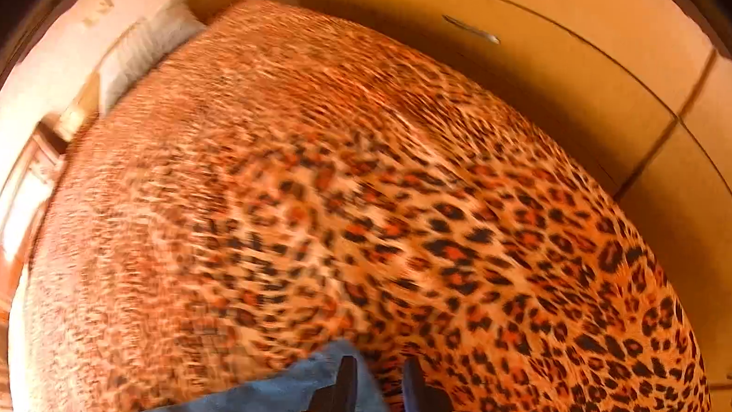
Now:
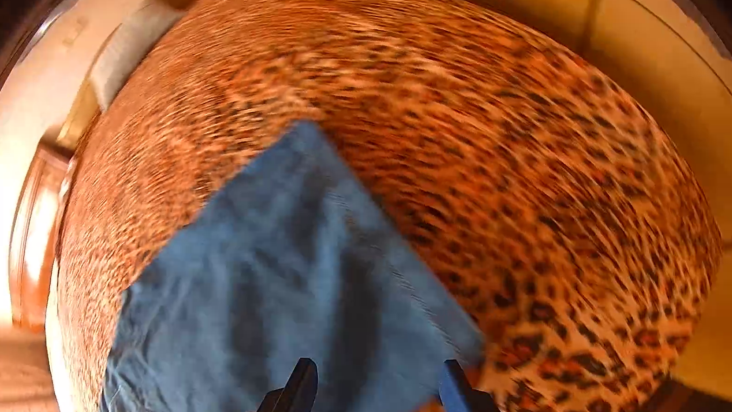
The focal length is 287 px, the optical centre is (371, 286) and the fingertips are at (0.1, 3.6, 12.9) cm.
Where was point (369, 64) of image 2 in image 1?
[435, 242]
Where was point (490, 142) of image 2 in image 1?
out of view
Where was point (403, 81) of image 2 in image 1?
[479, 294]
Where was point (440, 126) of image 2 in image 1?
[515, 391]
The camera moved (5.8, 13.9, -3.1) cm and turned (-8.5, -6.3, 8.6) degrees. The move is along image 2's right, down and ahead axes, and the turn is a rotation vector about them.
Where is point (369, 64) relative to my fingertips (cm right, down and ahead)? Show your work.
In image 1: (435, 242)
Lens distortion: too large to triangulate
Depth by eye ≈ 20.2 cm
Right of the camera ≈ -0.1 cm
Down from the camera ≈ -20.1 cm
Offset = (right, down, depth) − fingertips = (-0.1, -20.1, 20.2) − (0.1, 3.6, 12.9) = (-0.2, -23.7, 7.3) cm
Between the fingers? no
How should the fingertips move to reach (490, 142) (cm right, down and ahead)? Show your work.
In image 1: out of view, so can't triangulate
Depth by eye ≈ 17.3 cm
Right of the camera ≈ 8.5 cm
Down from the camera ≈ -10.2 cm
Offset = (right, down, depth) − fingertips = (8.5, -10.2, 17.3) − (0.1, 3.6, 12.9) = (8.4, -13.8, 4.4) cm
Between the fingers? no
